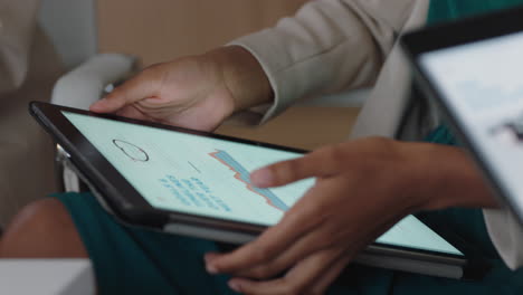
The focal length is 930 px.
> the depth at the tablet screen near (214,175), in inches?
20.9 in
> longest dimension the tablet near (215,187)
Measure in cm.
26.5 cm
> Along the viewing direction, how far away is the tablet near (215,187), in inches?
20.2 in
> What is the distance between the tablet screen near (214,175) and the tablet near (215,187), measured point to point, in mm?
19 mm
